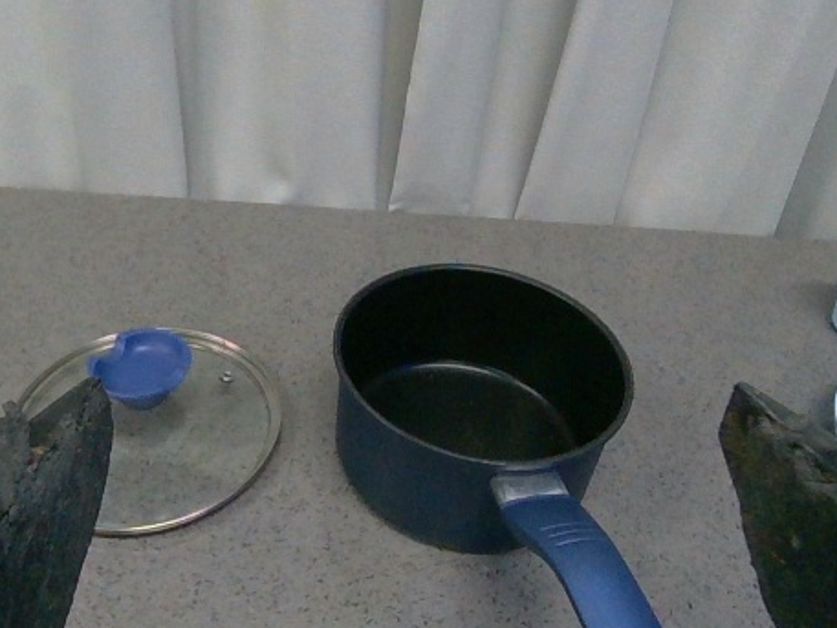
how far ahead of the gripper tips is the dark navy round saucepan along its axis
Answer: about 319 mm
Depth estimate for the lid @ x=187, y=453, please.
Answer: about 450 mm
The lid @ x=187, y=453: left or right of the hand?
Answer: left
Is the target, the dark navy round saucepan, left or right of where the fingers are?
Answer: right
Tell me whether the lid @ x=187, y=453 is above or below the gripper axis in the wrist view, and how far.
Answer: down 252 mm
